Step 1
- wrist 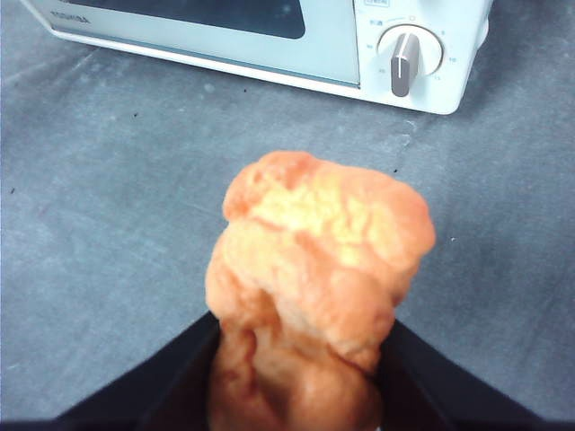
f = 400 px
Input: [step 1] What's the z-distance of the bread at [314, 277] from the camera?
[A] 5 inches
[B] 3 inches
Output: B
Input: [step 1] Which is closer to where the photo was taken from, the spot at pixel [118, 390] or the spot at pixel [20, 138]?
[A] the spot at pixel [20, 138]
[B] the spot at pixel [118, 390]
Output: B
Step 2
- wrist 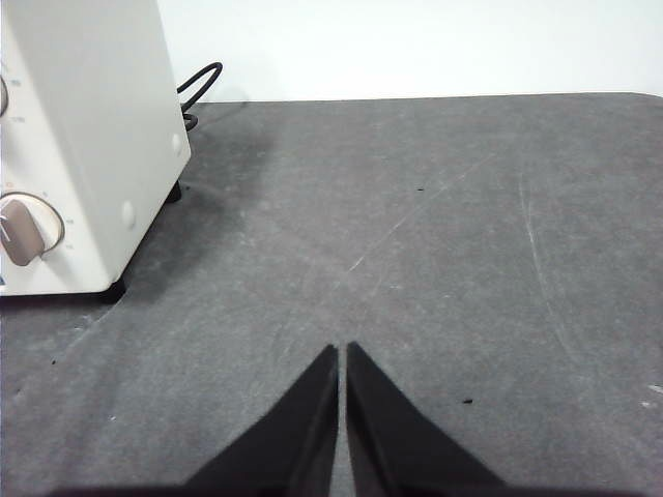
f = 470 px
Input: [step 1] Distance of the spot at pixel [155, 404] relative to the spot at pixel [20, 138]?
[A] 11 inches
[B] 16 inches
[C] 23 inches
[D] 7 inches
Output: B
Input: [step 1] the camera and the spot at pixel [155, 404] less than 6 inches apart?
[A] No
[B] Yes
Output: B
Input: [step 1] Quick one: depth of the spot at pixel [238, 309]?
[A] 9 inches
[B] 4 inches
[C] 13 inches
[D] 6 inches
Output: B
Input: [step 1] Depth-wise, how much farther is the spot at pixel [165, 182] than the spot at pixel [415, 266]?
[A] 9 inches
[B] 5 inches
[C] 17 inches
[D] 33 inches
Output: A
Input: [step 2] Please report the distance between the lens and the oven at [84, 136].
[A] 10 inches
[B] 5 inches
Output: A
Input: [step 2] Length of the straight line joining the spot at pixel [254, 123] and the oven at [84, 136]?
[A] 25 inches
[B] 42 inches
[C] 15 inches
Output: C
